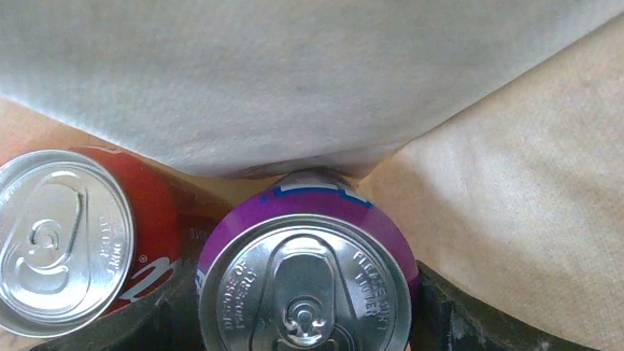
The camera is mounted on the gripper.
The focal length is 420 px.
To grab the red cans located at (46, 246), do I steer left or right? Left
How far away from the fingertips is the purple can located at (305, 321)? No need to be exact. Spell it out. Three centimetres
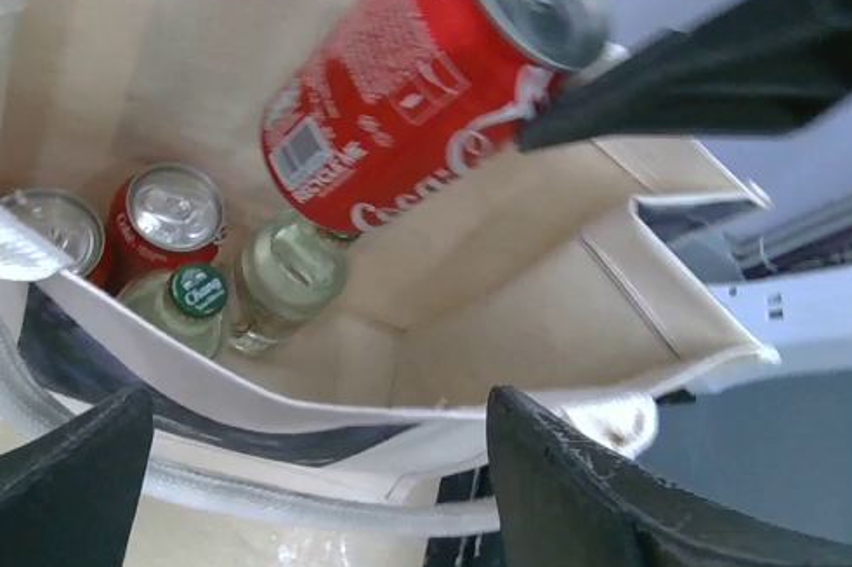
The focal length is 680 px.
To grab the red-sided can located at (176, 208), do I steer left or right? Left
How far away from the fingertips is the green-capped bottle? No need to be exact. Spell it out. Seventeen centimetres
